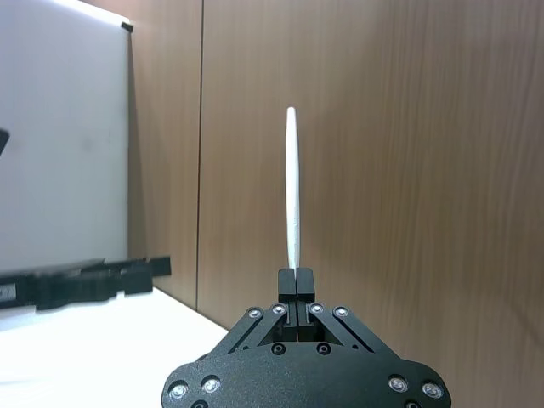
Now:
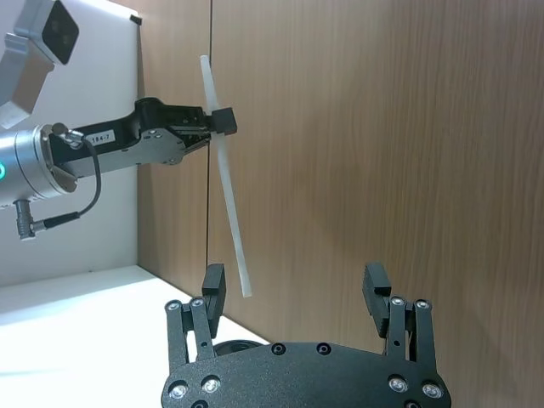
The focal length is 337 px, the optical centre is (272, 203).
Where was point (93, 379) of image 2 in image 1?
[87, 385]
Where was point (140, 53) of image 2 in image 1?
[131, 60]
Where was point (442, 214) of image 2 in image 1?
[423, 225]
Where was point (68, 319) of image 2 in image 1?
[60, 325]
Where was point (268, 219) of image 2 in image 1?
[258, 226]
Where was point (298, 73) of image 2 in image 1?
[288, 86]
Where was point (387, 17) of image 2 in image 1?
[371, 36]
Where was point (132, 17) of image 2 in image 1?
[123, 24]
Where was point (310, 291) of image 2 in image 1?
hidden
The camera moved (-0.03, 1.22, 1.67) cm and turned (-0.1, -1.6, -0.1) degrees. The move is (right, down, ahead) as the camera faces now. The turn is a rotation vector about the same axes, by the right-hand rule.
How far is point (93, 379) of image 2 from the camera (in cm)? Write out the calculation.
In image 1: (87, 385)
Lens distortion: small
Corrected for the turn = (87, 385) rotated by (0.1, 1.6, 0.1) degrees = (99, 381)
Disparity in x = 99 - 93 = 6 px, too small to triangulate
Depth ≈ 45.2 cm
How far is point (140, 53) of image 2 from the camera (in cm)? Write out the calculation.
In image 1: (131, 60)
Lens distortion: small
Corrected for the turn = (131, 60) rotated by (0.1, 1.6, 0.1) degrees = (142, 61)
Disparity in y = 61 - 53 = 8 px, too small to triangulate
Depth ≈ 90.6 cm
